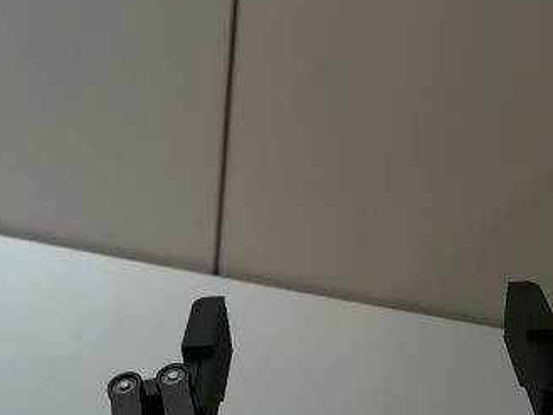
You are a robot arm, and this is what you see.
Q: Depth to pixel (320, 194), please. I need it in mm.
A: 549 mm
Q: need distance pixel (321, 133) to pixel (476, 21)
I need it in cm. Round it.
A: 15 cm
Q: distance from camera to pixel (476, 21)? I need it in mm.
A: 451 mm
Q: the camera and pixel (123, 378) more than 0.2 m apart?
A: no
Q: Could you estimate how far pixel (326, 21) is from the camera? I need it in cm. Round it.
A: 48 cm
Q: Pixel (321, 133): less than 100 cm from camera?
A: yes
